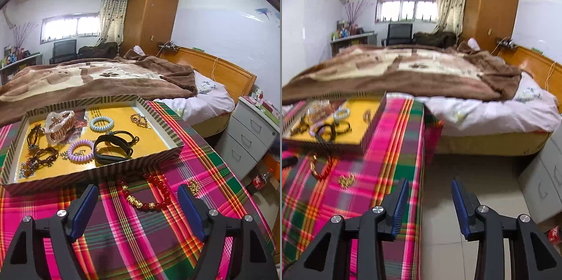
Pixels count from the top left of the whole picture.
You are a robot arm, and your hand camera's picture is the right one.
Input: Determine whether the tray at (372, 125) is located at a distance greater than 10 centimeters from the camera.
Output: Yep.
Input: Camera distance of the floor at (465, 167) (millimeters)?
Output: Looking through the camera, the floor at (465, 167) is about 893 millimeters away.
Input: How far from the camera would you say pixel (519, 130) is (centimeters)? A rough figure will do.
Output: Measured from the camera, pixel (519, 130) is 57 centimeters away.
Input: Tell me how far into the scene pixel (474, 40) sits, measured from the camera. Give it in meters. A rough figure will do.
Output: Pixel (474, 40) appears at a camera distance of 1.45 meters.
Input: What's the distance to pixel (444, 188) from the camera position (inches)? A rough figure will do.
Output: Seen from the camera, pixel (444, 188) lies at a depth of 31 inches.
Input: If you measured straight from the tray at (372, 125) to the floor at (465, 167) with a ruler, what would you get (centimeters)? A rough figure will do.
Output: The floor at (465, 167) lies at a distance from the tray at (372, 125) of about 73 centimeters.
